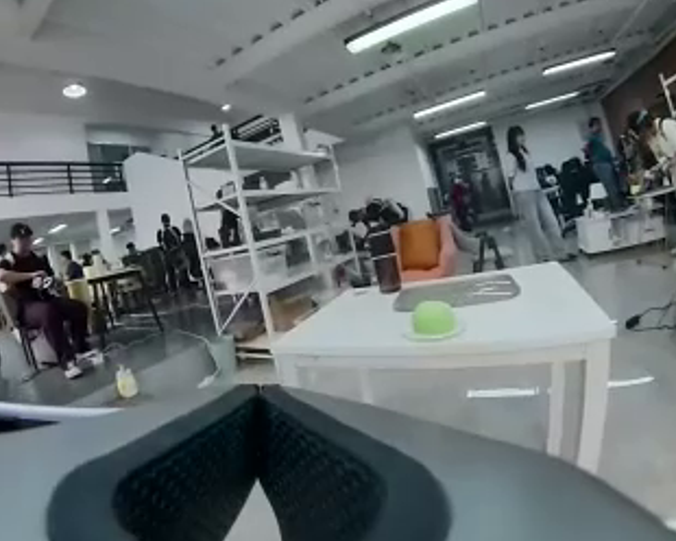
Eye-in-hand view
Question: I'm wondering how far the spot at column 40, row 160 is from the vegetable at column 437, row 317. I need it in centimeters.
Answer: 875.4 centimeters.

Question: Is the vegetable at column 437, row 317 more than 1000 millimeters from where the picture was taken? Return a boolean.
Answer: False

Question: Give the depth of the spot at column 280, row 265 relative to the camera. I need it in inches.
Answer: 112.1 inches.

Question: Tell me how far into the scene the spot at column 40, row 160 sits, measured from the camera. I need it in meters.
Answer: 5.342 meters.

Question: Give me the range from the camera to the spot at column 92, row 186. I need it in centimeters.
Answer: 662.4 centimeters.

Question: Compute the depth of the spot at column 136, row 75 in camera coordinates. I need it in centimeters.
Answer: 224.3 centimeters.

